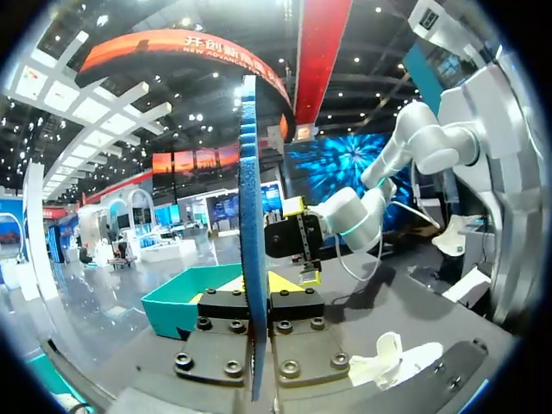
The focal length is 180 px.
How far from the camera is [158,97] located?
4057 mm

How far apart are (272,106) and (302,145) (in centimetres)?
391.7

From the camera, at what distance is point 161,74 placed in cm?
330.8

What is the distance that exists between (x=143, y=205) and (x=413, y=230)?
25.998ft

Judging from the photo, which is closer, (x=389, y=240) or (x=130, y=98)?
(x=389, y=240)

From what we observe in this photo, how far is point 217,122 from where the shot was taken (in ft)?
19.769

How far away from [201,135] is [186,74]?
318.6cm

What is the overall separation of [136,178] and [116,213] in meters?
2.185

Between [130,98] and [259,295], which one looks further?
[130,98]

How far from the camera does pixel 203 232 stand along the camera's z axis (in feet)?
21.677

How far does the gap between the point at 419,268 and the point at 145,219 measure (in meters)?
7.313

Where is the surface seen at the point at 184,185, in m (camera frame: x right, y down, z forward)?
(-3.462, -0.831, 6.749)

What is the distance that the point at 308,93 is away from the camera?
4587mm

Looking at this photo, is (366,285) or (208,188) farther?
(208,188)

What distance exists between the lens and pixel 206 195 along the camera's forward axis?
679.8 centimetres

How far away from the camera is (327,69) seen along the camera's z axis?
140.71 inches

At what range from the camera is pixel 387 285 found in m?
0.514

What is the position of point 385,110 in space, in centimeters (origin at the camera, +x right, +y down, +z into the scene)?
(479.2, -399.7, 574.4)

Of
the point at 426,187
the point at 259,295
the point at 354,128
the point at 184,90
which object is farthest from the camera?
the point at 354,128

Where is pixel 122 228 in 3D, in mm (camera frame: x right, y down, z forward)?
(-5220, 765, 4887)

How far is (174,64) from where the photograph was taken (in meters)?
3.144

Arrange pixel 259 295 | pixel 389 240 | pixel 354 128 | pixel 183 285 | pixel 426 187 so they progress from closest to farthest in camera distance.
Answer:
pixel 259 295 → pixel 183 285 → pixel 389 240 → pixel 426 187 → pixel 354 128

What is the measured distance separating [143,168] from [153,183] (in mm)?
1034
